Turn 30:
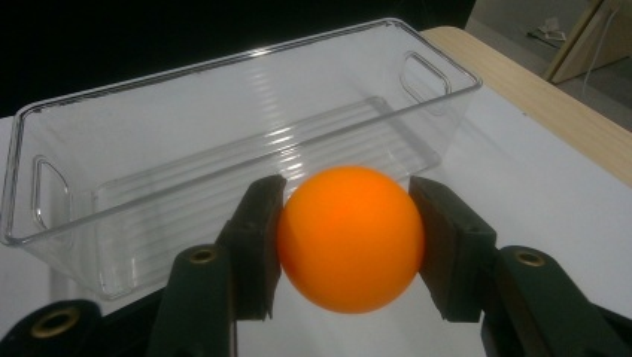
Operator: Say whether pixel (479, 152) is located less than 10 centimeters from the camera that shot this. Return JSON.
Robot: {"estimate": false}
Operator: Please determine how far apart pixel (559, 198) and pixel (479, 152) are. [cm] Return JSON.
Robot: {"estimate_cm": 6.4}
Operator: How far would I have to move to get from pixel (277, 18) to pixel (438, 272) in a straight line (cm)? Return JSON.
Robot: {"estimate_cm": 118.0}
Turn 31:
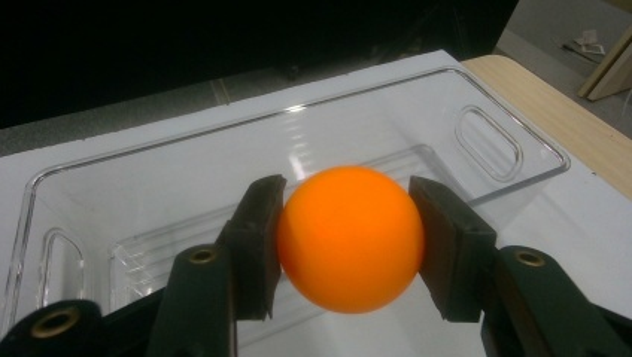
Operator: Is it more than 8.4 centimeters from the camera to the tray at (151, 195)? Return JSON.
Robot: {"estimate": true}
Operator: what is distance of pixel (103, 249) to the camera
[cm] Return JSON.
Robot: {"estimate_cm": 20.2}
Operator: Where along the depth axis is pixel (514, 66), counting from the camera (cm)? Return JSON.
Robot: {"estimate_cm": 38.2}
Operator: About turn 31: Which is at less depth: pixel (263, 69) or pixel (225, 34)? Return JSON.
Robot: {"estimate": "pixel (225, 34)"}
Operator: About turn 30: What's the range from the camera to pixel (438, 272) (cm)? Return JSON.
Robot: {"estimate_cm": 7.7}
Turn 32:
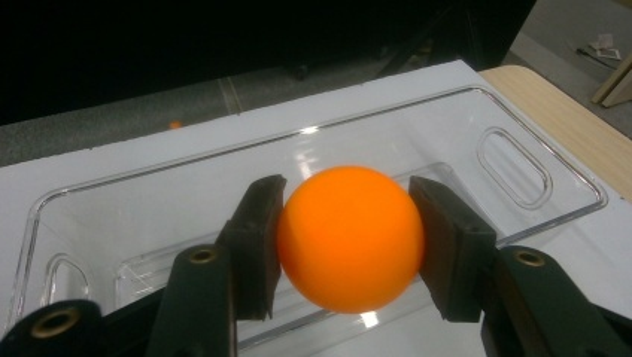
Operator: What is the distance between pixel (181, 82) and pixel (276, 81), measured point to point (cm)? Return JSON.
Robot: {"estimate_cm": 38.0}
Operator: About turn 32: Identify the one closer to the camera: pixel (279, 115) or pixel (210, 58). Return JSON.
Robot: {"estimate": "pixel (279, 115)"}
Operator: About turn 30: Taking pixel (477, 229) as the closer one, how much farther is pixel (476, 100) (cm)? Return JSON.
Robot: {"estimate_cm": 23.3}
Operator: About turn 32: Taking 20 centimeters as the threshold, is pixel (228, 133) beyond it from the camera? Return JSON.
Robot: {"estimate": true}
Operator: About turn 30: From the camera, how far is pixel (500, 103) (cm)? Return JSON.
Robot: {"estimate_cm": 30.1}
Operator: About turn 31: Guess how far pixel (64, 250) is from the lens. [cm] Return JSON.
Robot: {"estimate_cm": 16.2}
